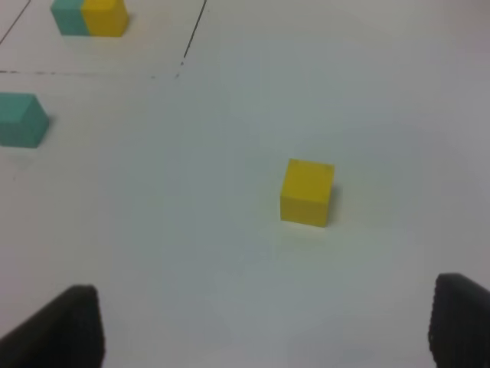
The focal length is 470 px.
Prompt: Sweeping your gaze from the left side of the picture, which of the teal cube near (24, 122) or the yellow cube near (308, 180) would you notice earlier?
Response: the teal cube

Prompt: Sliding the teal cube near (24, 122) away from the yellow cube near (308, 180)? Push it right or left, as the camera sees it?
Response: left

Prompt: Which has less clearance from the photo's top edge, the teal cube near (24, 122) or the yellow cube near (308, 180)?
Response: the teal cube

